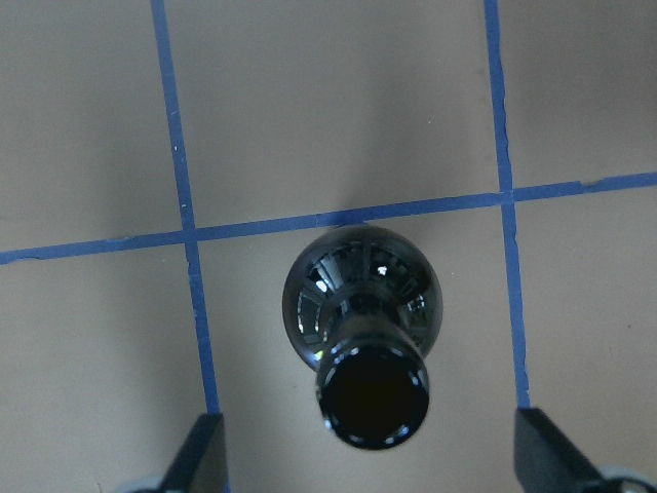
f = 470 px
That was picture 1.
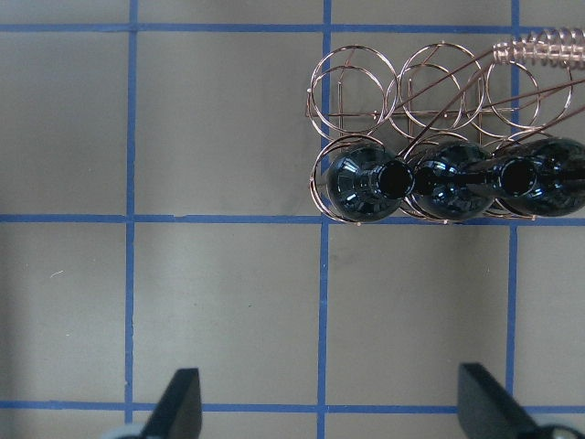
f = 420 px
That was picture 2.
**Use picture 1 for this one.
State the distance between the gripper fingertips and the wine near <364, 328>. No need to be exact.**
Roughly 0.05 m

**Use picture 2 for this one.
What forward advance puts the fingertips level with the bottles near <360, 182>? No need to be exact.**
Roughly 0.19 m

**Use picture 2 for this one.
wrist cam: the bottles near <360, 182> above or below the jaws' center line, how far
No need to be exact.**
0.07 m up

